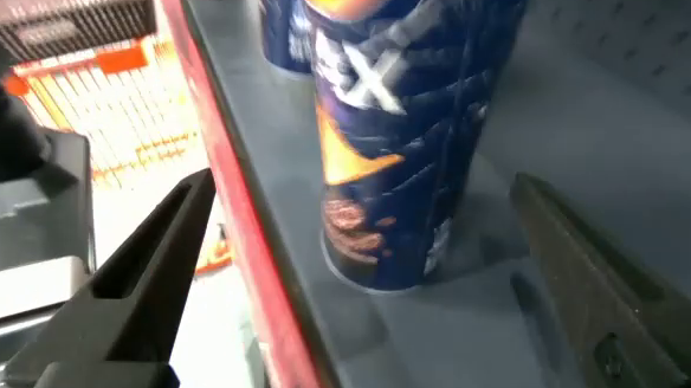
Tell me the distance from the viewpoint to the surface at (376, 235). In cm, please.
15.8 cm
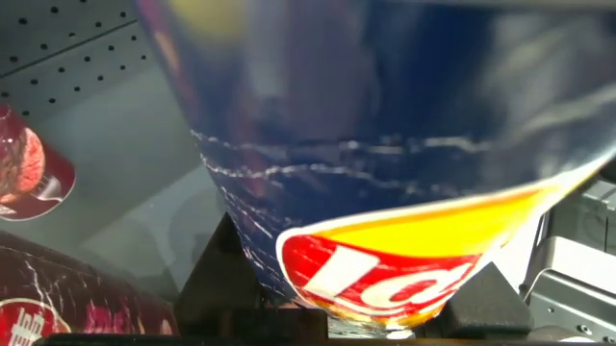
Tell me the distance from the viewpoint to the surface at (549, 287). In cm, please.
39.4 cm
